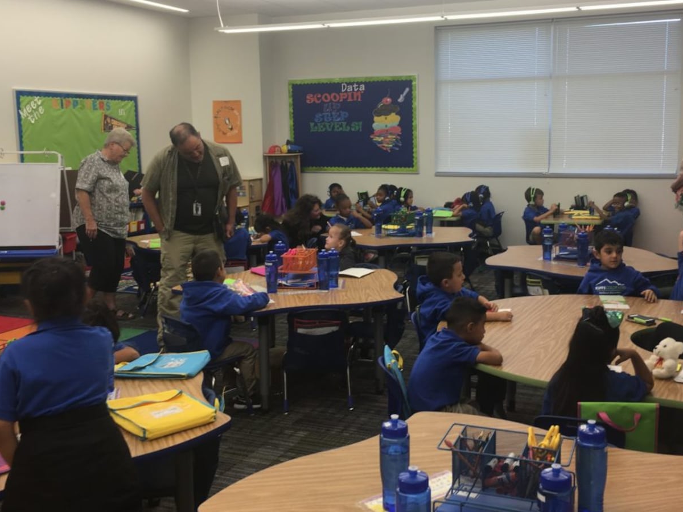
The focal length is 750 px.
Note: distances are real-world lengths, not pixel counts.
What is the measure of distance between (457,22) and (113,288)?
608cm

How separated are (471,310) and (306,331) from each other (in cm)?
179

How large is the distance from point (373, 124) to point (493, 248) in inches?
102

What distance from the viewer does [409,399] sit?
10.1ft

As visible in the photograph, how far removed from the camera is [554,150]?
33.1 feet

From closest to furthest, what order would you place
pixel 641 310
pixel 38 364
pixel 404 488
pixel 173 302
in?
1. pixel 404 488
2. pixel 38 364
3. pixel 641 310
4. pixel 173 302

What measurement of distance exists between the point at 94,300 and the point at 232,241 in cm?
306

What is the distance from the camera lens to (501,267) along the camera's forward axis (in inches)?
214

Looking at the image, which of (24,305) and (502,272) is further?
(502,272)

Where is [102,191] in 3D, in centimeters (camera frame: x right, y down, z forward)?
(-206, -56, 661)

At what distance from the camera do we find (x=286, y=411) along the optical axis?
463 cm

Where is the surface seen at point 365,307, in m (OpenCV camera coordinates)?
(0.14, 0.30, 4.42)

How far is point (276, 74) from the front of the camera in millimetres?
11457

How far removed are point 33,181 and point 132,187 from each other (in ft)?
6.00

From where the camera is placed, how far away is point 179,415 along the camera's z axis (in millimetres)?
2525

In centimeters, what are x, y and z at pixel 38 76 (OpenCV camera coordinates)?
(-351, -208, 890)

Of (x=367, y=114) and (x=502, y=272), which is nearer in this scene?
(x=502, y=272)

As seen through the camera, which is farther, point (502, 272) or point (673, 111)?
point (673, 111)

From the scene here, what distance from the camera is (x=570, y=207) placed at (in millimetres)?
9971

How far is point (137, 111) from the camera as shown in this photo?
10.3 meters

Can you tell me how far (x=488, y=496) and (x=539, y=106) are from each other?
9.08 m

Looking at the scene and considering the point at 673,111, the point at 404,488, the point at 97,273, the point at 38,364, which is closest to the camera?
the point at 404,488

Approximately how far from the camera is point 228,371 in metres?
4.82
